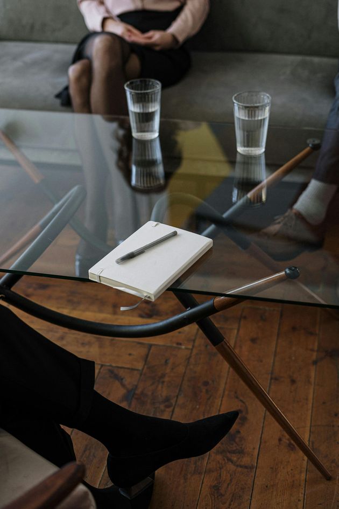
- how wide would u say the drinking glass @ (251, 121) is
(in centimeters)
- 7.0 cm
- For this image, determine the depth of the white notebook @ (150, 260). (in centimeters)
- 148.4 cm
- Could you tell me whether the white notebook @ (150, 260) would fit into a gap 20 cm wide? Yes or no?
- yes
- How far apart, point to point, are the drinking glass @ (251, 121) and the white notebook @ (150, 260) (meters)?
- 0.482 m
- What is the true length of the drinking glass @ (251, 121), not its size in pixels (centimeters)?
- 13.1 cm
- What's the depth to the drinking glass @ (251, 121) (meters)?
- 1.820 m
